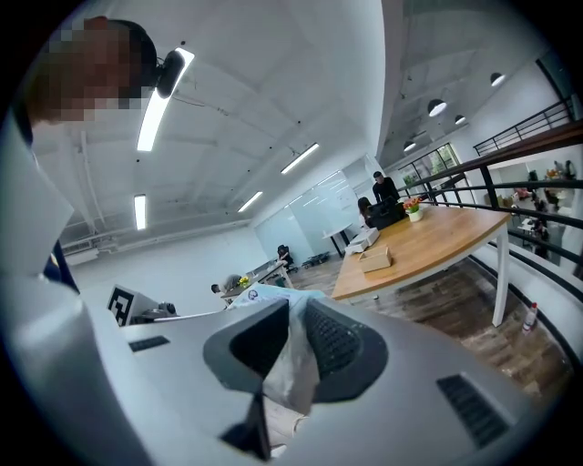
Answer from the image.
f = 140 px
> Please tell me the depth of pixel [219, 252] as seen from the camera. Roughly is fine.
About 456 centimetres from the camera.
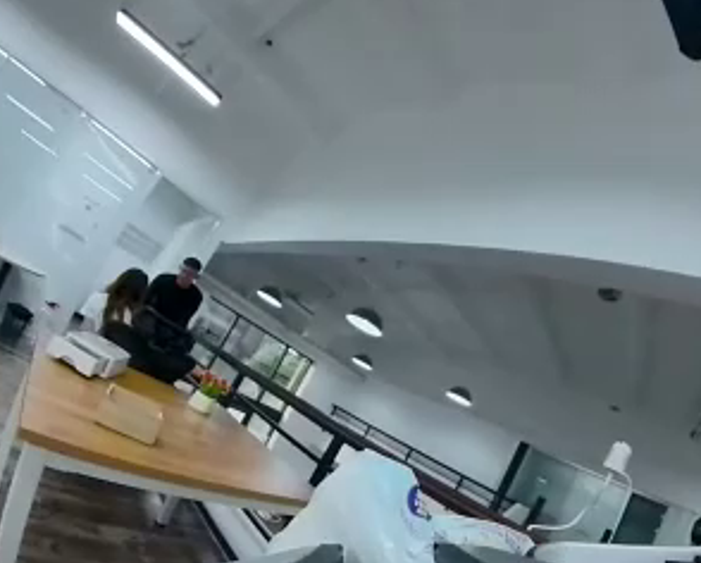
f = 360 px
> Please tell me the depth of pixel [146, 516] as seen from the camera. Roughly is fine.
About 158 centimetres from the camera.
